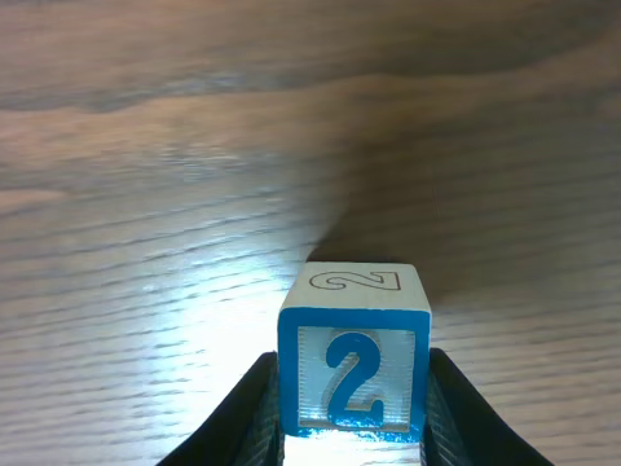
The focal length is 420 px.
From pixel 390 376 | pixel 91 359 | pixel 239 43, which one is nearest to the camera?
pixel 390 376

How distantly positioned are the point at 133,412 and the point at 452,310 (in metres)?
0.10

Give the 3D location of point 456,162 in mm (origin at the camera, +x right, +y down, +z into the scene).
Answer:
(35, -17, 99)

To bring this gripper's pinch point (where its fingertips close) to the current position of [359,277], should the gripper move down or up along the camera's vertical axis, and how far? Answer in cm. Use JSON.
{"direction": "up", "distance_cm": 2.4}

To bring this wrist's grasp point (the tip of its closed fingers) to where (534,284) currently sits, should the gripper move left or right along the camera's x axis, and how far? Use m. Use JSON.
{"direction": "right", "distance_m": 0.050}

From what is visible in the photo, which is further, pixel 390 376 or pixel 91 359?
pixel 91 359

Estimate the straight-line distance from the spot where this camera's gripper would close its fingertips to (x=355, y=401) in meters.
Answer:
0.01

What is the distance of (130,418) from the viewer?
0.433 feet

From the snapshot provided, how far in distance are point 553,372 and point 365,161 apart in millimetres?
76

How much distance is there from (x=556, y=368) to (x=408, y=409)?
2.16 inches

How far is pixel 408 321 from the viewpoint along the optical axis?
77mm

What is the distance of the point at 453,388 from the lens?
72mm

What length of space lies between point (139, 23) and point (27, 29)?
0.093ft

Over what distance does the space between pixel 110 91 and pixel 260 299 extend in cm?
6.5

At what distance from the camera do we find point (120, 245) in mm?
118

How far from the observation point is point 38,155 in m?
0.12

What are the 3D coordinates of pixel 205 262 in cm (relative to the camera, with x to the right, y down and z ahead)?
(-2.8, 0.8, 11.5)

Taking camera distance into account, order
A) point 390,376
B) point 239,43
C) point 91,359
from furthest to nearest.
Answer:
point 91,359 > point 239,43 > point 390,376

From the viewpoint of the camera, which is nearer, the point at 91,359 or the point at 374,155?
the point at 374,155

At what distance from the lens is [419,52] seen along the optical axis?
94 mm

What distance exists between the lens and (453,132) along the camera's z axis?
9.7cm

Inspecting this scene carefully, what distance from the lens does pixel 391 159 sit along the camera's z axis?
10.1cm

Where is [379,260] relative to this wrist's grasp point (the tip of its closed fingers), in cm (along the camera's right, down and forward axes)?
(1.0, -2.7, 1.3)

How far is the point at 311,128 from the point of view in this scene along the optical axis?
0.10 metres

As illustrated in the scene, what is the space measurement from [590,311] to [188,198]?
0.356 ft

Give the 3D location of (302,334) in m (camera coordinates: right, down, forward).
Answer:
(-0.001, 0.019, 0.080)
